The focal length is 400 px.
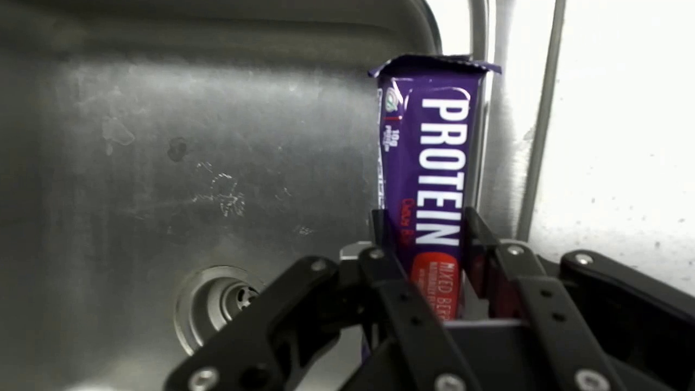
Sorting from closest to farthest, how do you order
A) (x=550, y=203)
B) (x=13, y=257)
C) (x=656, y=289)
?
(x=656, y=289) → (x=550, y=203) → (x=13, y=257)

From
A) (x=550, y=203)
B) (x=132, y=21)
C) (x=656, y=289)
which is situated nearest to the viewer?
(x=656, y=289)

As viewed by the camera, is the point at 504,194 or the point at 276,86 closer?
the point at 504,194

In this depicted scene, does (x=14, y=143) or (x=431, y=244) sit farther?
(x=14, y=143)

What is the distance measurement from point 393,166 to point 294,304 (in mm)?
67

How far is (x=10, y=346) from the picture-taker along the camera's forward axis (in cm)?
38.7

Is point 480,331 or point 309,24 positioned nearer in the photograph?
point 480,331

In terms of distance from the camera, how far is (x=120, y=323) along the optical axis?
1.383 ft

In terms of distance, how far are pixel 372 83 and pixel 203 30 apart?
0.491ft

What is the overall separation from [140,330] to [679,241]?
0.46 metres

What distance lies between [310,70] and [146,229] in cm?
22.9

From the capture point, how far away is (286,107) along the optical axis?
34.6 centimetres

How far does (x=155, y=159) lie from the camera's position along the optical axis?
1.247ft

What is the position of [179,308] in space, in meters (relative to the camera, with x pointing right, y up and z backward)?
(-0.178, -0.121, -0.410)

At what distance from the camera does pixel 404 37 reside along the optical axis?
0.953ft

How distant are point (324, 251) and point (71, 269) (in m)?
0.27

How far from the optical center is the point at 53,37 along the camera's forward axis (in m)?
0.35

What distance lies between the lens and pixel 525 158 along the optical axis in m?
0.19

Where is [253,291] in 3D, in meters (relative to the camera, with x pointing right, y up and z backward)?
(-0.096, -0.100, -0.391)

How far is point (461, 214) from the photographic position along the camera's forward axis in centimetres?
14.8

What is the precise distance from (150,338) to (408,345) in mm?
425

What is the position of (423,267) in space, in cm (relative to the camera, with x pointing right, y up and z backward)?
(2.8, -3.0, -15.3)

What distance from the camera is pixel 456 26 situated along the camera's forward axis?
195 mm
